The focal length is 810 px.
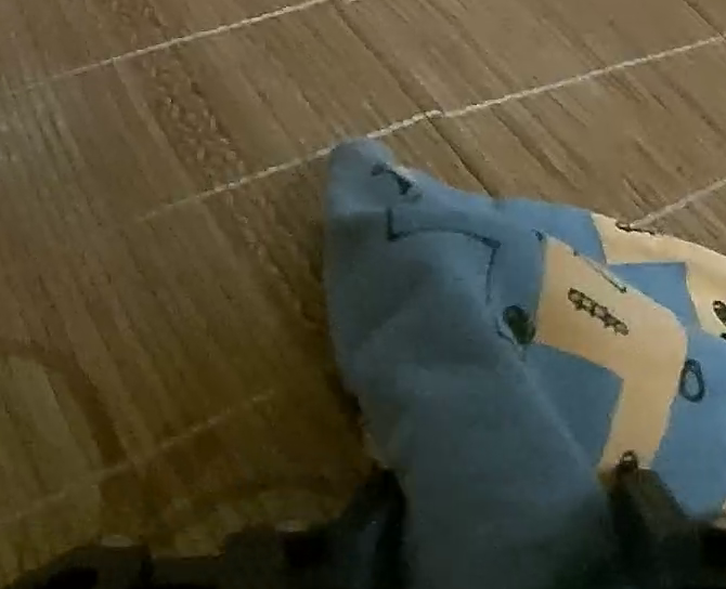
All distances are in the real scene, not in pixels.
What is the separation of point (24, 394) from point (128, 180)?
2.70 inches

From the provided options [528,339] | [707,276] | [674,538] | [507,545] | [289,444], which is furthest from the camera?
[707,276]

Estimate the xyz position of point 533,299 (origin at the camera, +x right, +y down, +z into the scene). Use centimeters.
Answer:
(3.4, 0.1, 15.8)

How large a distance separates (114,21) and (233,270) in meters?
0.110

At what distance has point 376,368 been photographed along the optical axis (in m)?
0.154

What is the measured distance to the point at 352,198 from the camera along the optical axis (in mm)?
180

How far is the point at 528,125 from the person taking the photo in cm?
25.7

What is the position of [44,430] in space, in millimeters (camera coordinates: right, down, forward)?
(-74, 31, 174)

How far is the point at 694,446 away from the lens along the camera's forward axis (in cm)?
16.2

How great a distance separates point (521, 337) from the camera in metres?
0.154

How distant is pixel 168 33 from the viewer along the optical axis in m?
0.252

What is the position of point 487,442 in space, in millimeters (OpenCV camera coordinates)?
(21, 25, 135)

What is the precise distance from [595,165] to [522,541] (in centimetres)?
15.9

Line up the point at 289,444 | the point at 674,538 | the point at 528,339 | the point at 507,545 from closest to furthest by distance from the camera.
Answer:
the point at 674,538 → the point at 507,545 → the point at 528,339 → the point at 289,444

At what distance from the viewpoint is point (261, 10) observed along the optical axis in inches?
10.45

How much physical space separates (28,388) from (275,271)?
0.070 metres

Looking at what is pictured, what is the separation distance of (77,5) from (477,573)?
225mm

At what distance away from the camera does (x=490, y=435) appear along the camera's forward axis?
0.444 ft

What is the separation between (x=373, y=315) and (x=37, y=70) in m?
0.149

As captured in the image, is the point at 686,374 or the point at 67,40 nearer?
the point at 686,374

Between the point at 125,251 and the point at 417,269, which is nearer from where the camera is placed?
the point at 417,269

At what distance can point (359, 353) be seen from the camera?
159mm
